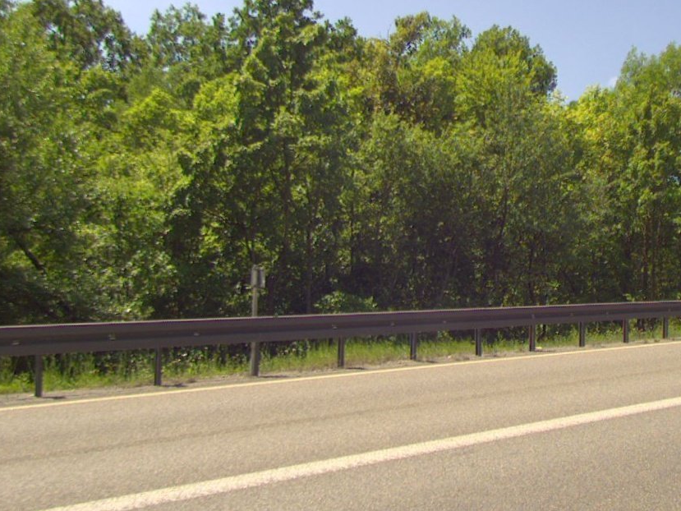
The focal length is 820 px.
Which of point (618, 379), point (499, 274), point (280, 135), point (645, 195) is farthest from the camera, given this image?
point (645, 195)

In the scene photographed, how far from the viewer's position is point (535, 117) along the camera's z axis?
2263 centimetres

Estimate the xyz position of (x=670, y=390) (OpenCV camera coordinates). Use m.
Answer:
(3.80, 1.49, 9.00)

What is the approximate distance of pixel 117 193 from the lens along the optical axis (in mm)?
16446

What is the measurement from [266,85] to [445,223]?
672cm

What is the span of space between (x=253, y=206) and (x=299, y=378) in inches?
522

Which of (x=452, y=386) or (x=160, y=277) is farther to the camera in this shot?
(x=160, y=277)

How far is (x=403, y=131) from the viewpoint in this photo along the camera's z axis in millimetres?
22671

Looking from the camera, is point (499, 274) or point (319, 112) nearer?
point (319, 112)

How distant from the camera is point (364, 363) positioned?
38.9 ft

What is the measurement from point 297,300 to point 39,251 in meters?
10.5

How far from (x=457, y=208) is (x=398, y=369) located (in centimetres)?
1157

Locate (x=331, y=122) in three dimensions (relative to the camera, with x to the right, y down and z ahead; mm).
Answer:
(-161, -3006, 19355)

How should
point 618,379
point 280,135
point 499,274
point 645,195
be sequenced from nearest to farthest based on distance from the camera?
1. point 618,379
2. point 280,135
3. point 499,274
4. point 645,195

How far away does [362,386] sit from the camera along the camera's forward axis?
9.35 m

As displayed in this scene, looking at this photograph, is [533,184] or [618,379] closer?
[618,379]

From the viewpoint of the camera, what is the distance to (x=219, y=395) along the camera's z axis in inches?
349

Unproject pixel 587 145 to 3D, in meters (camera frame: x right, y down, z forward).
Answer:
(9.01, -3.86, 28.79)

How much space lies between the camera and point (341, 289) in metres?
24.3

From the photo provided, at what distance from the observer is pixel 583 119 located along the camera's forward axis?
2913 cm

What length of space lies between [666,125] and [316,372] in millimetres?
21039

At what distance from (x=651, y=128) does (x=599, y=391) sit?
21.2m

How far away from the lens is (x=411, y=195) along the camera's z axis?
23.4 meters
